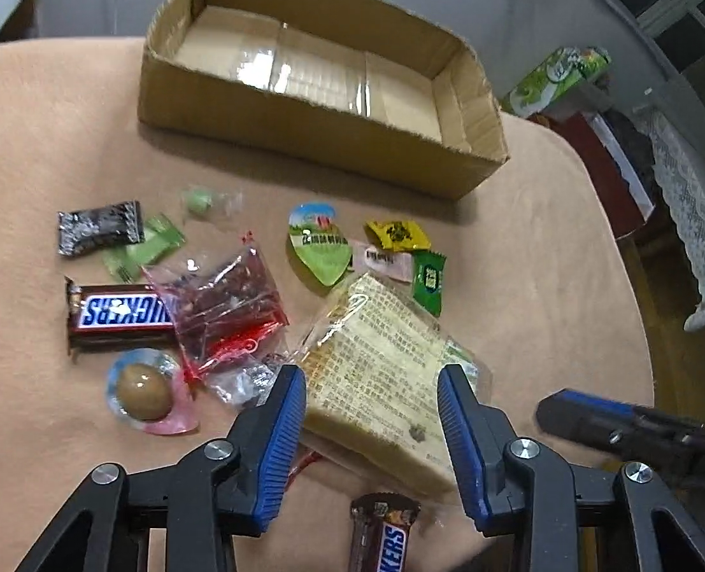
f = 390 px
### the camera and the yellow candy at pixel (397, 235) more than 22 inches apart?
no

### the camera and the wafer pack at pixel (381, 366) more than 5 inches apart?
yes

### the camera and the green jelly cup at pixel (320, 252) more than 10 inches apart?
no

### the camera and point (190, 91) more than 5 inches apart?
yes

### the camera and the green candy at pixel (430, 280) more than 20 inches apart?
no

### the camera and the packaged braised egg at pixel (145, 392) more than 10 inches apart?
no

